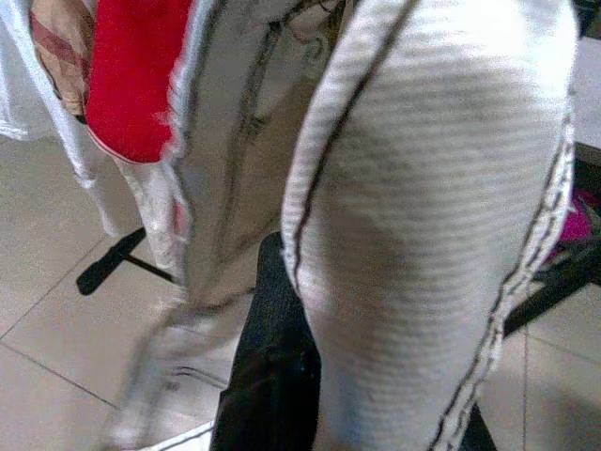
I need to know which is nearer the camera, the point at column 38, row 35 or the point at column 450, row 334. the point at column 450, row 334
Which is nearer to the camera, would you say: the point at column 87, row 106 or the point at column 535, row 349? the point at column 87, row 106
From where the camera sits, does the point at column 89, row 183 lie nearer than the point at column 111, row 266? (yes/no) yes
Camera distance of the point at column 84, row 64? 33.1 cm
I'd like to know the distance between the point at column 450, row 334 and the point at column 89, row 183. 54.6 cm
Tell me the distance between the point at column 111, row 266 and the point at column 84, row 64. 65.5 cm
